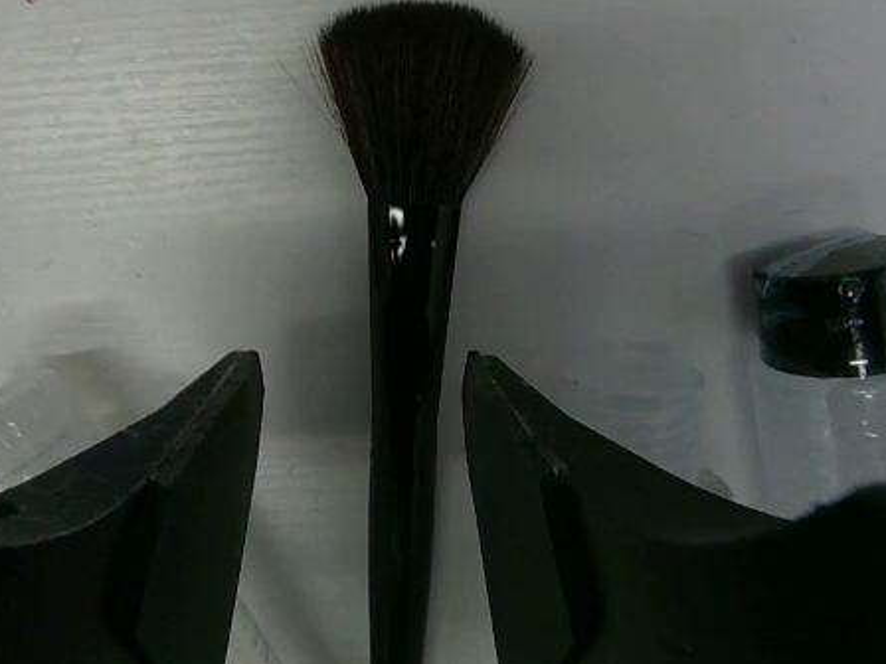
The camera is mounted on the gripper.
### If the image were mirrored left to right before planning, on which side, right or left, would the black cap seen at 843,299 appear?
left

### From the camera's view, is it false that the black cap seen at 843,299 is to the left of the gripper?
yes

